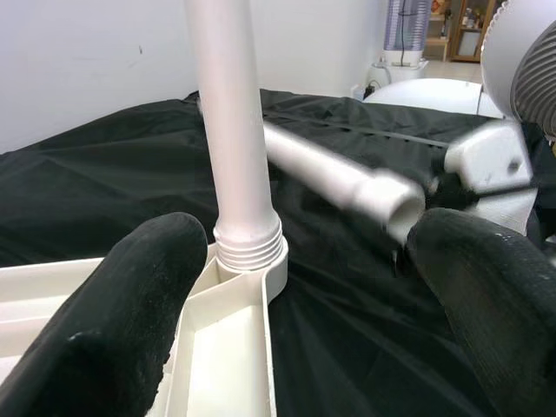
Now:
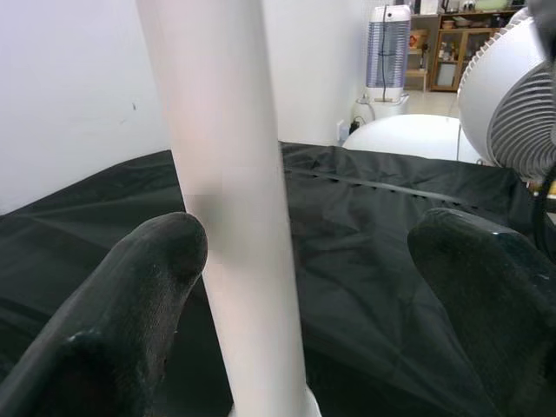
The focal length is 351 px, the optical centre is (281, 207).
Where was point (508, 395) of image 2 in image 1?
on the gripper
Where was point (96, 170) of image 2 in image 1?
[103, 112]
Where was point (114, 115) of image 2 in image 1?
[121, 55]
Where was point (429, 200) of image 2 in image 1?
[445, 150]
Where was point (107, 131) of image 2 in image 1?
[113, 71]
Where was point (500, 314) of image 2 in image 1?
on the gripper
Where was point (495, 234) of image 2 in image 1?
on the gripper
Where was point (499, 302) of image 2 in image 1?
on the gripper
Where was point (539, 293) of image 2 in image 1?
on the gripper
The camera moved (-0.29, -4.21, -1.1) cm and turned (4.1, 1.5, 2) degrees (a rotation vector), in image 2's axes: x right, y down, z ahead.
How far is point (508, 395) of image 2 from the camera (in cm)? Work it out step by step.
Same point in image 1: it moves with the camera, so can't triangulate
Depth ≈ 6.4 cm
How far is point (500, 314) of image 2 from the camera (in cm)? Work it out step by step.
Same point in image 1: it moves with the camera, so can't triangulate
Depth ≈ 6.6 cm
